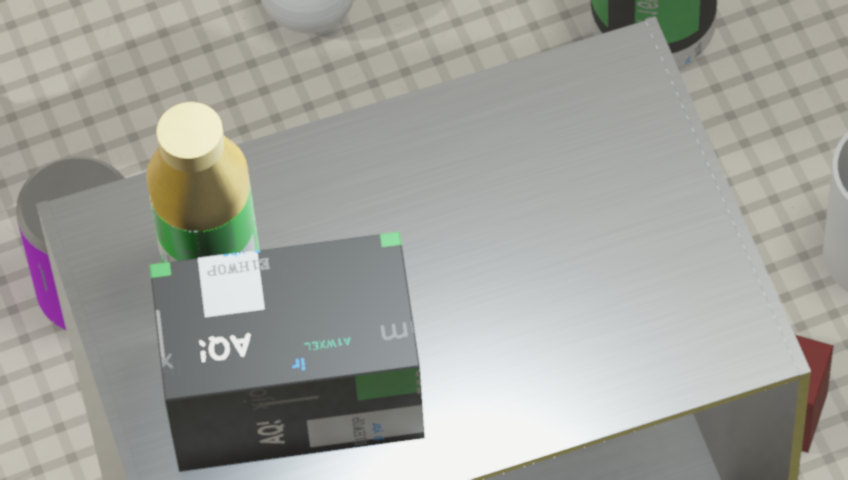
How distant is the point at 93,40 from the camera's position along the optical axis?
2611mm

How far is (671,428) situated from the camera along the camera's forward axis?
2.14 metres

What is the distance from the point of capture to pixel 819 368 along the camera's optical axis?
2393mm

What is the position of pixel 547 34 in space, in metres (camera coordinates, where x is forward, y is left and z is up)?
(2.601, -0.083, 0.139)

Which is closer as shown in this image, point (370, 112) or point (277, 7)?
point (370, 112)

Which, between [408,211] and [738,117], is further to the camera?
[738,117]

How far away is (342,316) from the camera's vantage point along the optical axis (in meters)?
1.79

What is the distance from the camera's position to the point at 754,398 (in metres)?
1.97

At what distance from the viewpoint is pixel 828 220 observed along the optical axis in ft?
8.08

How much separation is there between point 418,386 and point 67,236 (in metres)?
0.22

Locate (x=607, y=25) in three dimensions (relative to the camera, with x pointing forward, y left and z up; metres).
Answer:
(2.554, -0.122, 0.142)

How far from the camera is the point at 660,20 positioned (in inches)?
99.31

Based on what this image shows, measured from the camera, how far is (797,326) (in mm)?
2484

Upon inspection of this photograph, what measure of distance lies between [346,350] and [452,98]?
0.666 ft

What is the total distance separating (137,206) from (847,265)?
2.282ft

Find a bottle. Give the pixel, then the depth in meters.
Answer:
(199,188), 1.790 meters

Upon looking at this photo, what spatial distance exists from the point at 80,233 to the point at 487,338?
0.21 m
